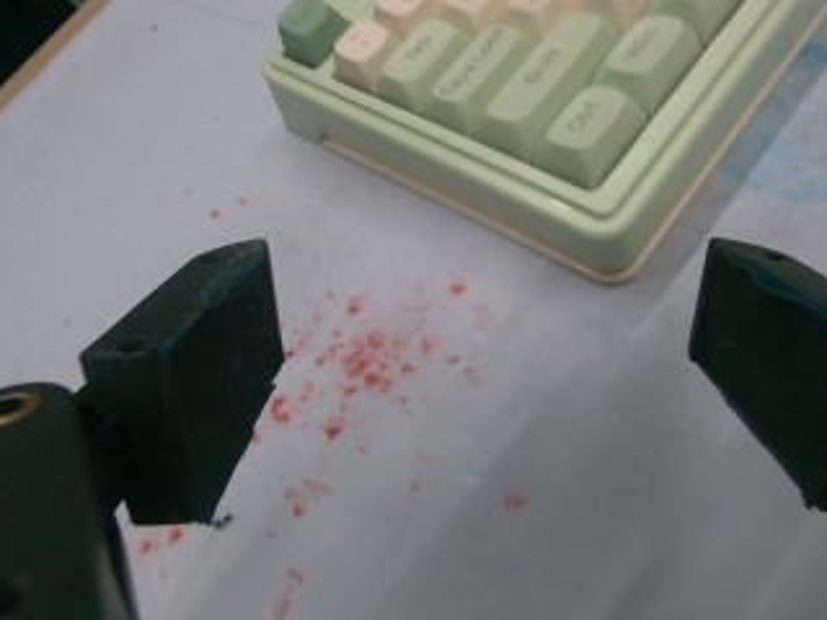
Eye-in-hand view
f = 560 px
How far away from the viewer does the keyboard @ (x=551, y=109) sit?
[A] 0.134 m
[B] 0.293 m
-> A
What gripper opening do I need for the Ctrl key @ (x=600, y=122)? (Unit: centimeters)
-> 2.2 cm.
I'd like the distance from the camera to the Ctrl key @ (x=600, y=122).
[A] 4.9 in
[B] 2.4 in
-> A
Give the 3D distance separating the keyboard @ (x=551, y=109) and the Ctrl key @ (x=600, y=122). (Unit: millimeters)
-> 14 mm.
